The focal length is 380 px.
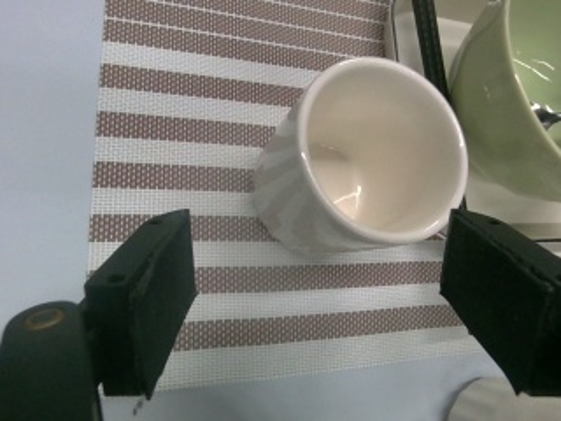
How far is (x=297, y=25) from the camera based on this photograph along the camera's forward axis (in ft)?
0.67

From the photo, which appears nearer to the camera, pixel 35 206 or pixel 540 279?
pixel 540 279

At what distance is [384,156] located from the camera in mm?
165

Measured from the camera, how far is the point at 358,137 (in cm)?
17.2

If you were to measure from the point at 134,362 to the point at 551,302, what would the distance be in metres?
0.08

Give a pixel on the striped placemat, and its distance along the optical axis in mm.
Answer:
(198,97), 179 mm

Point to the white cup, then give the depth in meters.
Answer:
[365,153], 0.177 meters

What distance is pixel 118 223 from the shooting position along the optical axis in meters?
0.16

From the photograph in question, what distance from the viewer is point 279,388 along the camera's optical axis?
0.17 meters

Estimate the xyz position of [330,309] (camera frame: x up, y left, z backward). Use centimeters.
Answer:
(-4.7, -2.3, -17.9)

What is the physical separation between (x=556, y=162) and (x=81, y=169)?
19.4 centimetres

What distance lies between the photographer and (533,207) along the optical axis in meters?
0.23

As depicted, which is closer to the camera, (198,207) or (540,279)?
(540,279)

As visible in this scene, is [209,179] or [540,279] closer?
[540,279]

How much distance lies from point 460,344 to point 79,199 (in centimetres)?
19.6

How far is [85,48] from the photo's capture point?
0.17 m

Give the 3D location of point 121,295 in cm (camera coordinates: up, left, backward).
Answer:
(-1.5, 2.8, -6.6)

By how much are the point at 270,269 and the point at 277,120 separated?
0.240ft

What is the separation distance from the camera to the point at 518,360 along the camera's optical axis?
7.5cm
